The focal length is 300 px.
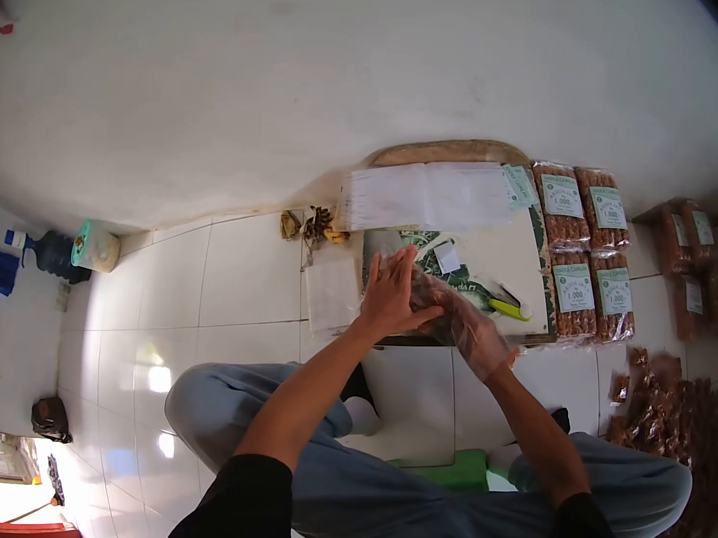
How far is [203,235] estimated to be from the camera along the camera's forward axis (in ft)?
3.39

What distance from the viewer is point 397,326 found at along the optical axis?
50.2 centimetres

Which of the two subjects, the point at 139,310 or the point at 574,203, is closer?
the point at 574,203

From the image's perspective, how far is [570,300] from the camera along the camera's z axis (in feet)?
1.64

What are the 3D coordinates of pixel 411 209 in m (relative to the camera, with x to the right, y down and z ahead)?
(0.113, -0.128, 0.621)

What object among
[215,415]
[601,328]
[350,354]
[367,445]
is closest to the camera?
[215,415]

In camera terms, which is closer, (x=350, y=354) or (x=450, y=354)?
(x=350, y=354)

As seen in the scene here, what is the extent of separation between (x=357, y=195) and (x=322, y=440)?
505 millimetres

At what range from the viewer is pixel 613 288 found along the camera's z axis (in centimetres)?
47.1

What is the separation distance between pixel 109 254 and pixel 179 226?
546mm

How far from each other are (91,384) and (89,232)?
800 mm

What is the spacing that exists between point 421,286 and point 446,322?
87 millimetres

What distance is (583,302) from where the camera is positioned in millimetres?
493

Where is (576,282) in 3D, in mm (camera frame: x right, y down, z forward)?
(464, 21, 506)

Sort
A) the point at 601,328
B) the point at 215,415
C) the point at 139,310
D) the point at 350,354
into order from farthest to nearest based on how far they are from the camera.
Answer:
the point at 139,310 > the point at 601,328 > the point at 350,354 > the point at 215,415

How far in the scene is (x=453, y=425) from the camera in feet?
2.01

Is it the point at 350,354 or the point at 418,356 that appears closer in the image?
the point at 350,354

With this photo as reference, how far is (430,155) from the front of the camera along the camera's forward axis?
61.2 centimetres

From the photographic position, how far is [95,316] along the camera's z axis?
1096 millimetres

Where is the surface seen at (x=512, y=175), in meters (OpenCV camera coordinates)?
(0.343, -0.213, 0.577)

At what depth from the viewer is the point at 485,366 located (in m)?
0.42

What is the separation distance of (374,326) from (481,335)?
17.6cm

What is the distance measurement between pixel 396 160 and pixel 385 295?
315mm
